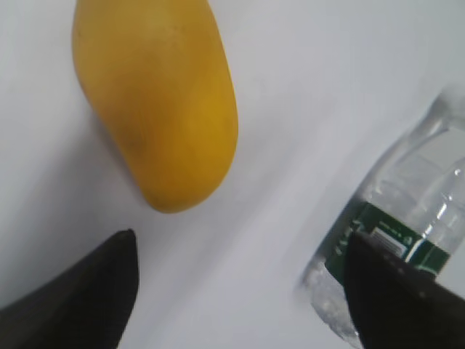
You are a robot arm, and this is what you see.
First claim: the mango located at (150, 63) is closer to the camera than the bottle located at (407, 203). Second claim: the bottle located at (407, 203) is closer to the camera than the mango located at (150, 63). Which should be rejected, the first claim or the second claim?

the second claim

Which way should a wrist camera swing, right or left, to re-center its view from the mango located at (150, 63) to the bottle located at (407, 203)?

right

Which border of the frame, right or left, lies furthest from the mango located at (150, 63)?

right

